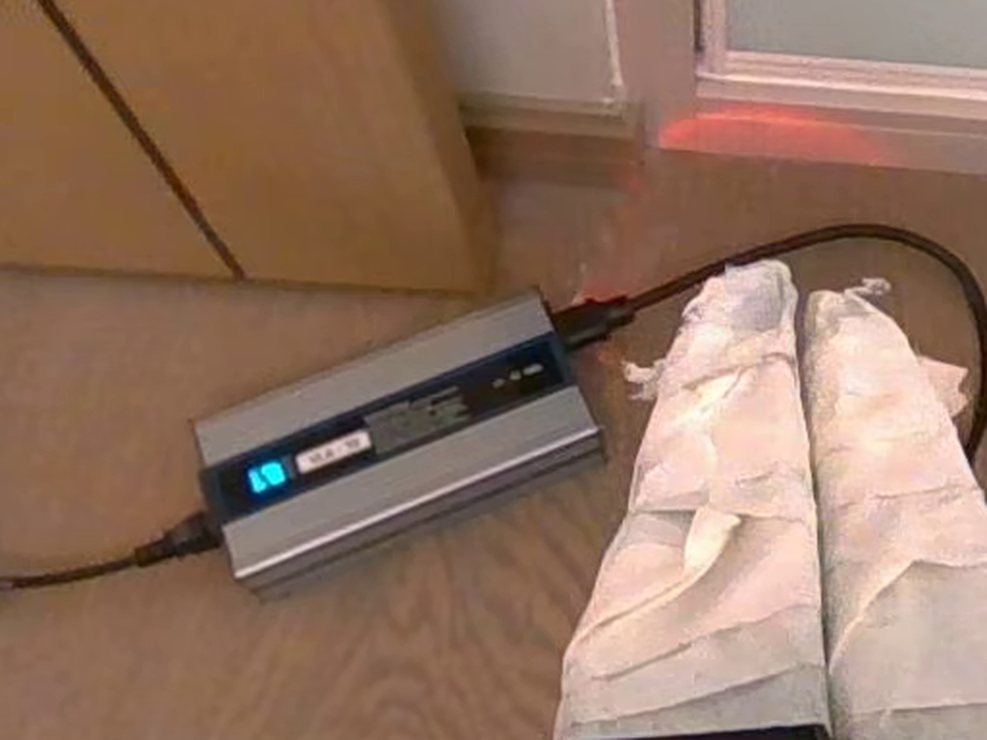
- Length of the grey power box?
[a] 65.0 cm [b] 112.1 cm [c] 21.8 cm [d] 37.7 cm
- c
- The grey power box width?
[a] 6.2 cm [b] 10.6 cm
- b
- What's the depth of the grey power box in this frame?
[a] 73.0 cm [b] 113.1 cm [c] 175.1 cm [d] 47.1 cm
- a
